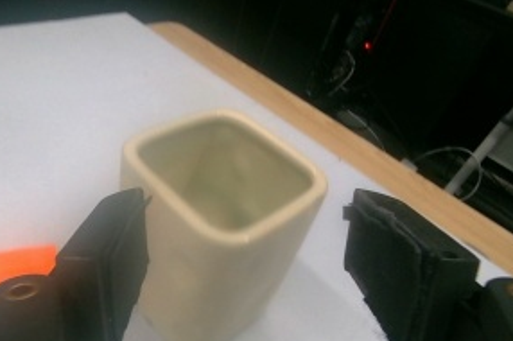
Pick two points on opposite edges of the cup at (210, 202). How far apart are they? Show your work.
Physical span ≈ 12.3 cm
Opposite edges: (140, 308), (260, 128)
Span in pixels = √((260 - 140)² + (308 - 128)²) = 216 px
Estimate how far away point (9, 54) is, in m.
0.426
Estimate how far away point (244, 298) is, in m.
0.197
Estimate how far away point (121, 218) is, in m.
0.088
